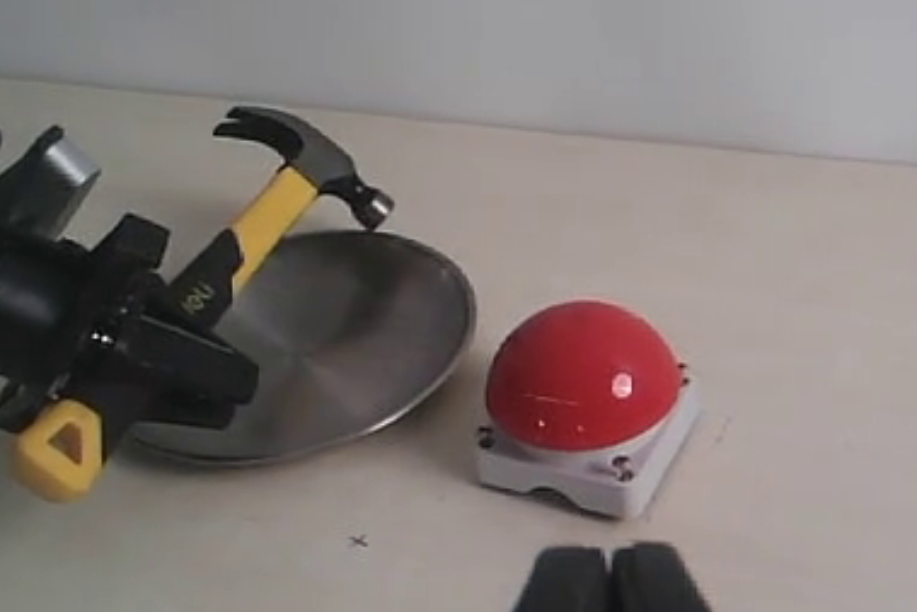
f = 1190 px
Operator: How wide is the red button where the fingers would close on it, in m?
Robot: approximately 0.088 metres
